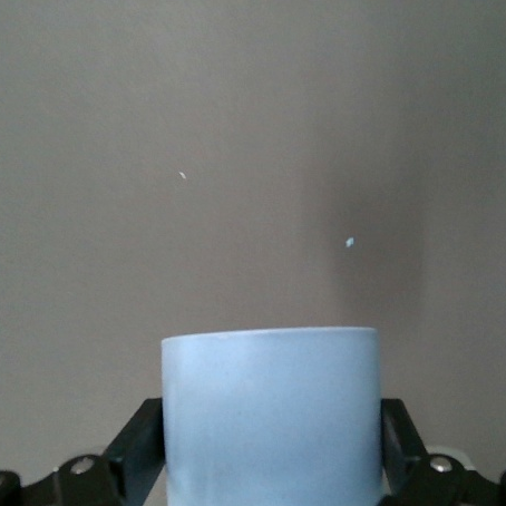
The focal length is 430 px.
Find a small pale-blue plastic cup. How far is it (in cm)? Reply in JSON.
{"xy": [272, 410], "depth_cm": 11.3}
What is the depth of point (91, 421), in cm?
35.4
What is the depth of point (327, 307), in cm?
36.1
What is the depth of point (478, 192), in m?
0.366
